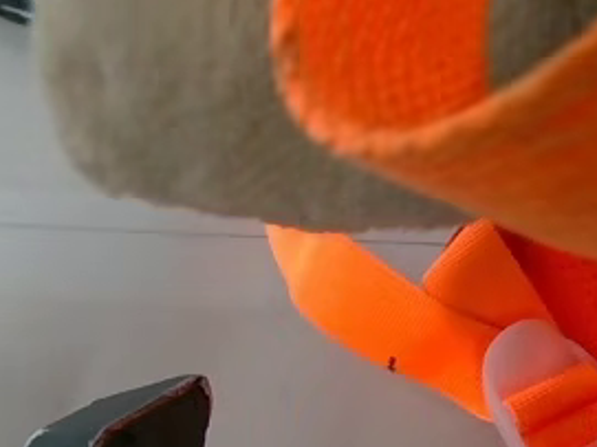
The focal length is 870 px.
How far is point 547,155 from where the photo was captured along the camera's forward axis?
6.0 centimetres

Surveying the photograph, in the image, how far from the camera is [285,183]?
10.0 cm

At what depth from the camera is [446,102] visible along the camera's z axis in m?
0.07

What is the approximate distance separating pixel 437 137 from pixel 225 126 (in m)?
0.04

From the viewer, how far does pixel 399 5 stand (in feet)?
0.24

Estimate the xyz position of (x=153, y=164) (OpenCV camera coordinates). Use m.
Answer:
(-0.017, -0.007, 0.106)

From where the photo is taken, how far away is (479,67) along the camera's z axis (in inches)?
2.98

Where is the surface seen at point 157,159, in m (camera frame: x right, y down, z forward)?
(-0.016, -0.007, 0.105)

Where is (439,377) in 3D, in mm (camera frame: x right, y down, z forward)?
(39, 42, 234)

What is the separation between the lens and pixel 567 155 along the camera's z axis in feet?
0.20

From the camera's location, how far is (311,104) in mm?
70

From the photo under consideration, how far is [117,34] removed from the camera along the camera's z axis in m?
0.10

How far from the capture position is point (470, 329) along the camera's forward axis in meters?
0.23
